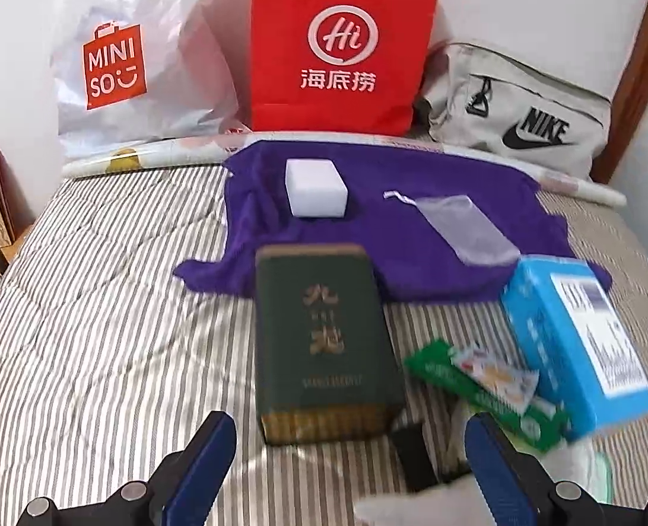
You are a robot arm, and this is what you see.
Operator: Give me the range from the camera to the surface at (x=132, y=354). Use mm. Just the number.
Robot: 249
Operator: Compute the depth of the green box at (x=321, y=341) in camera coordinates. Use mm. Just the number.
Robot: 196
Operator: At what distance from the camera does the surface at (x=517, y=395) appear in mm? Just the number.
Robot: 215
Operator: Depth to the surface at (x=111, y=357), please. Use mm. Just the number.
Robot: 245
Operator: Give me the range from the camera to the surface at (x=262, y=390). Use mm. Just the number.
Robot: 176
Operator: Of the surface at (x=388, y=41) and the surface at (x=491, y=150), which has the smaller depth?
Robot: surface at (x=388, y=41)
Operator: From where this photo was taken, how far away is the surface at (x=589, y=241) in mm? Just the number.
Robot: 420
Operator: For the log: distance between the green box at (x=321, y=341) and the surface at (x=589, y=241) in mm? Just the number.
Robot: 446
